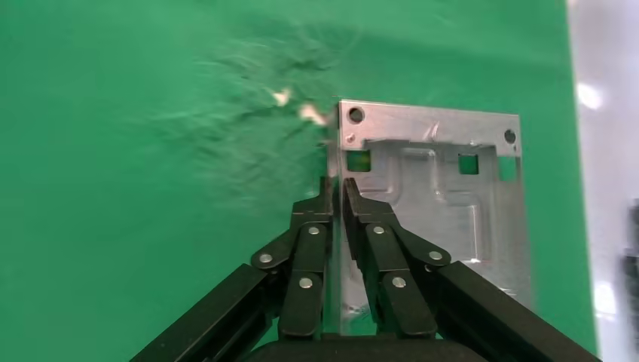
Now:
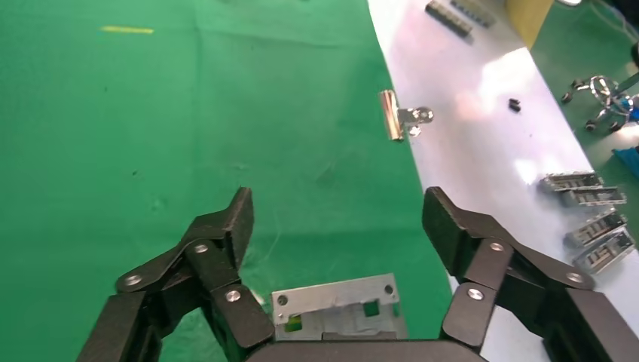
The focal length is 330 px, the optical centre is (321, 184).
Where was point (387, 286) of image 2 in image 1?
[508, 132]
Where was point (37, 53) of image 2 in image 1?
out of view
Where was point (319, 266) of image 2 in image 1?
[406, 88]
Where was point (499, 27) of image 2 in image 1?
out of view
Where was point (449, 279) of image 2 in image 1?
[577, 149]
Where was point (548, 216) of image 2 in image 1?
out of view
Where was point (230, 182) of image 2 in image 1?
out of view
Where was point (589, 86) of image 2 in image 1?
out of view
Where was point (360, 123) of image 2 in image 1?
out of view
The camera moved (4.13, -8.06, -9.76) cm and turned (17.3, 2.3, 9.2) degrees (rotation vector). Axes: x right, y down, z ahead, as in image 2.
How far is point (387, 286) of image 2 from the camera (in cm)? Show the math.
In image 1: (508, 132)
Lens distortion: small
With the camera's turn undone = (508, 132) rotated by (-17.3, -2.3, -9.2) degrees = (486, 205)
Shift in x = 486 - 387 = 99 px
Pixels from centre = 486 - 321 = 165 px
Depth = (focal length * move right - pixels from centre * move ahead) / shift = (330 * 4.13 - 165 * (-9.76)) / 99 = (1362.9 - (-1610.4)) / 99 = 2973.3 / 99 = 30.0 cm
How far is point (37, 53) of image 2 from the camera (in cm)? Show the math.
In image 1: out of view, so can't triangulate
Depth by eye: about 32.8 cm
